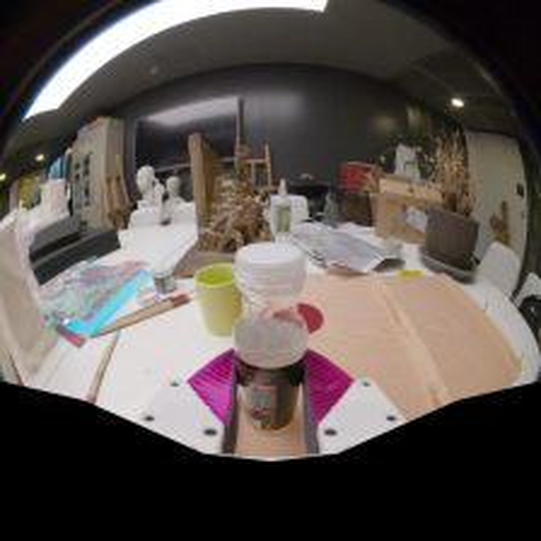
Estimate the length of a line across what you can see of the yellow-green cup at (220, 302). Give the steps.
Real span ≈ 11.9 cm
Edges: (212, 267), (229, 335)
Span in the image = √((229 − 212)² + (335 − 267)²) = 70 px
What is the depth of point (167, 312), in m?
0.38
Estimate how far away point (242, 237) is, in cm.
59.8
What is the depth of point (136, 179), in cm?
202.4
